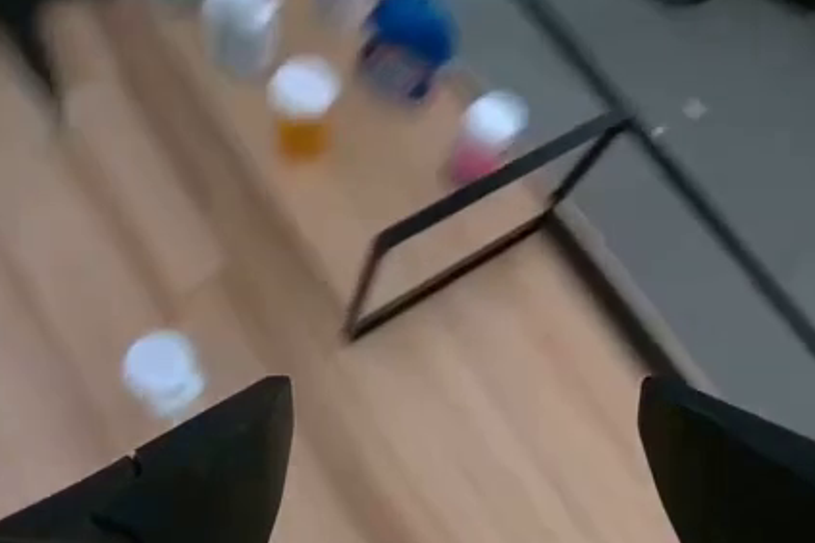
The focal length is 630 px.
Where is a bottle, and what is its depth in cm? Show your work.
Location: (241, 2)
Opposite edges: (203, 13), (278, 13)
Span in pixels = 278 - 203 = 75 px
Real span ≈ 5.7 cm
Depth = focal length · real span / span in pixels = 630 · 5.7 / 75 = 47.9 cm
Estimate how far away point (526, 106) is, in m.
1.763
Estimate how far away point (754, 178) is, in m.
1.831
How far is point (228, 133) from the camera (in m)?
0.499
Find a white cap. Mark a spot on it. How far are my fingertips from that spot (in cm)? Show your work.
Where the fingertips would meet: pixel (475, 397), depth ≈ 10.9 cm
White cap: pixel (307, 79), depth ≈ 44.7 cm
Ahead = object depth - fingertip depth = 44.7 - 10.9 = 33.8 cm
Right of the fingertips ≈ -8.7 cm
Down from the fingertips ≈ -16.9 cm
Distance = √(ahead² + right² + down²) = √(33.8² + (-8.7)² + (-16.9)²) = 38.8 cm
